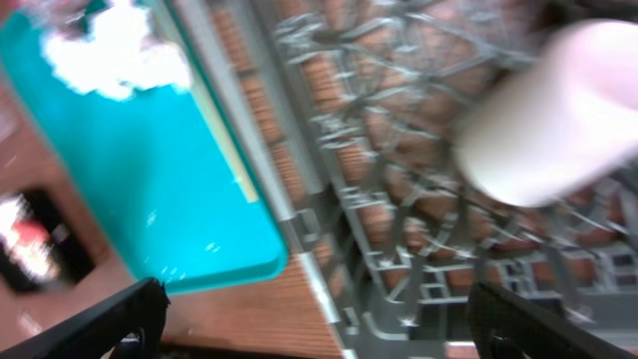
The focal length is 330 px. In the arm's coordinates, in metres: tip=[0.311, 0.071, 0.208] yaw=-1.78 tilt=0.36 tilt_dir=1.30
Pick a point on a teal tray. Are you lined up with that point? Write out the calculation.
Teal tray: at (193, 234)
Spot straight below the gripper: (404, 129)
Offset right in the picture ≈ -0.257 m
Offset up in the picture ≈ -0.170 m
Picture right, in the arm's axes = (cos(yaw), sin(yaw)) = (cos(-1.78), sin(-1.78)) = (-0.208, -0.978)
Picture up, in the arm's axes = (-sin(yaw), cos(yaw)) = (0.978, -0.208)
Move = offset right * picture right + offset up * picture up = -0.257 * (-0.208, -0.978) + (-0.170) * (0.978, -0.208) = (-0.113, 0.287) m
New position = tip + move = (0.311, 0.071) + (-0.113, 0.287) = (0.198, 0.358) m
Distance to move = sqrt((-0.113)^2 + 0.287^2) = 0.308 m
Lined up (within 0.02 m)? 0.308 >= 0.02, so no
